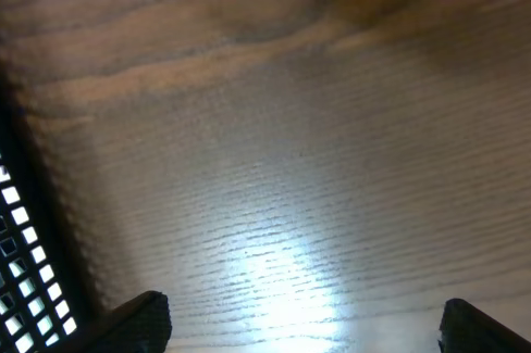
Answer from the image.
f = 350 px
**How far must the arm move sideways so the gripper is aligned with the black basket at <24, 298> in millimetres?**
148 to the left

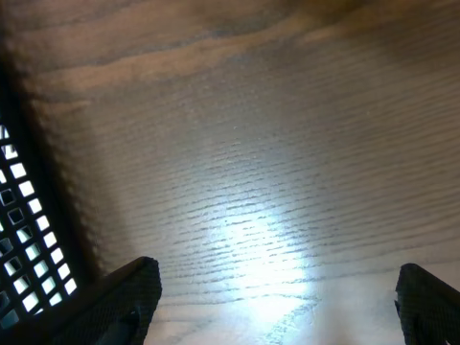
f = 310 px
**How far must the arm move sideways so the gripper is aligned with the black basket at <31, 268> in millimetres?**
147 to the left

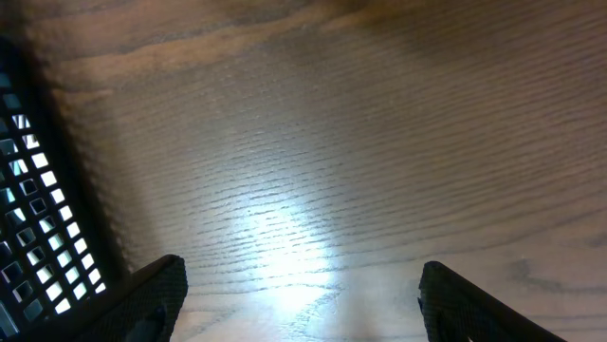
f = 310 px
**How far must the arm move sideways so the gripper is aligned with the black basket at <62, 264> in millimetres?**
147 to the left

